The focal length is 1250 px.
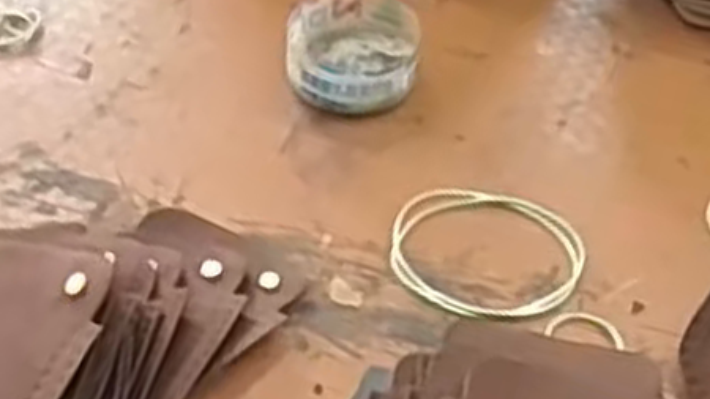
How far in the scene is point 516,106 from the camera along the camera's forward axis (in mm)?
608

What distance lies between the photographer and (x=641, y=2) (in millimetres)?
670

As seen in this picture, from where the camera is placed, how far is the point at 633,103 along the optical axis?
2.013ft

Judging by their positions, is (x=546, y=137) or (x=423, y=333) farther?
(x=546, y=137)

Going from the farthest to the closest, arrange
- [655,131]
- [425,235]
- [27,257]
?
[655,131] → [425,235] → [27,257]

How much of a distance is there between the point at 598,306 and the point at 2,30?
0.331m

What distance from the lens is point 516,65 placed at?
2.066ft

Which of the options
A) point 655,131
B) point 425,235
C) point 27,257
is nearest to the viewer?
point 27,257

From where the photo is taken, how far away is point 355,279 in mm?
525

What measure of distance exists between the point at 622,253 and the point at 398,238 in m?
0.096

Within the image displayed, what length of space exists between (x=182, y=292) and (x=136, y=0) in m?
0.212

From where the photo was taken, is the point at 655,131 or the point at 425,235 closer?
the point at 425,235

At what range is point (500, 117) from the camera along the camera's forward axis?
601mm

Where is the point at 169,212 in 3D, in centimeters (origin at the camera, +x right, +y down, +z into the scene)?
(-8.1, 0.6, 54.6)

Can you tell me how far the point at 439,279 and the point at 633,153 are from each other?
0.126 m

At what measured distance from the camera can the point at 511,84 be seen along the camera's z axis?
619mm

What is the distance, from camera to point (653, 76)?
0.629 meters

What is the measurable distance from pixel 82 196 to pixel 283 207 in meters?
0.090

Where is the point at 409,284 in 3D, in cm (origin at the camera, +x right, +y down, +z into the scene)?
(2.3, 3.6, 52.6)

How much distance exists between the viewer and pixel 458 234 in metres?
0.542

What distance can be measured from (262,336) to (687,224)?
196 millimetres

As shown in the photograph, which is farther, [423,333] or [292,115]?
[292,115]

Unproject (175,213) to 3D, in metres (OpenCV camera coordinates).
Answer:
(-0.078, 0.006, 0.545)
